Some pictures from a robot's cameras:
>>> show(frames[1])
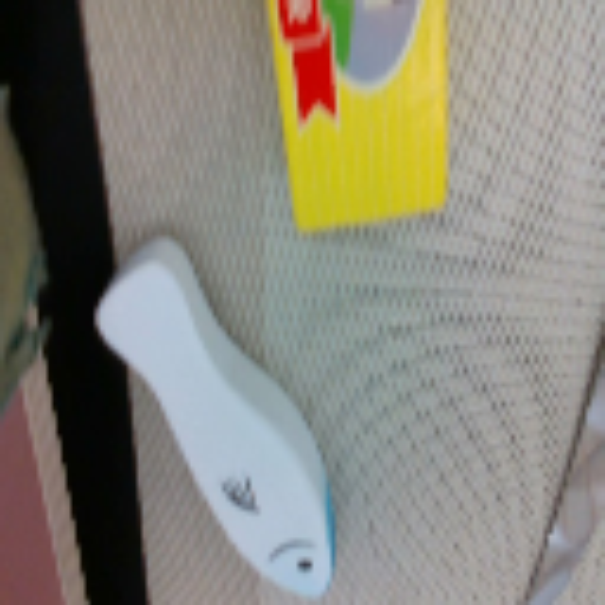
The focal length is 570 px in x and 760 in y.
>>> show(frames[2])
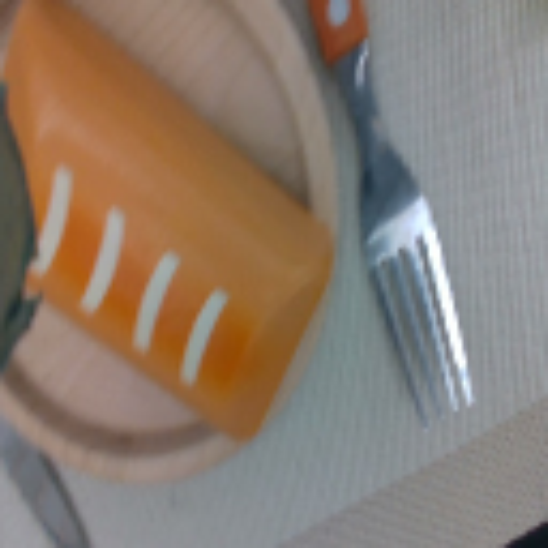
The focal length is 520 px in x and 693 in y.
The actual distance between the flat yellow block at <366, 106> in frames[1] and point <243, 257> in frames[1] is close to 2.0 inches.
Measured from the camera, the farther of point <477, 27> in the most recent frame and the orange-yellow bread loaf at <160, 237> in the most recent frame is point <477, 27> in the most recent frame.
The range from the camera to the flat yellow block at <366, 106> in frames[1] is 4.8 inches.
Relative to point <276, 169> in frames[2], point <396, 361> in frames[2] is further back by 1.1 inches.
